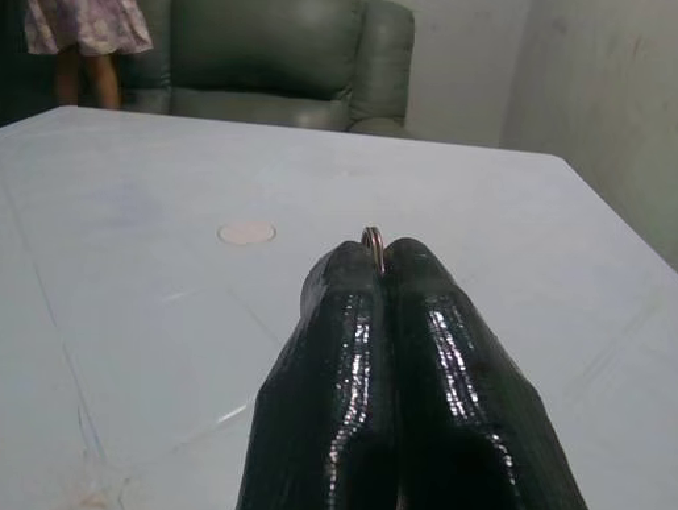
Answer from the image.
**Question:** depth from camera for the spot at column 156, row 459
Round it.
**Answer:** 23 cm.

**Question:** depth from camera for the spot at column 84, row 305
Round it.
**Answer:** 33 cm.

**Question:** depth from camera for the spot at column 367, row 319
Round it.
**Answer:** 7 cm.

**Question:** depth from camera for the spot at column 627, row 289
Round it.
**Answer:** 42 cm.

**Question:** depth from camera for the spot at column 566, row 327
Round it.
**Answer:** 36 cm.

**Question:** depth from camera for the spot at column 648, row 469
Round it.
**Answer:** 26 cm.

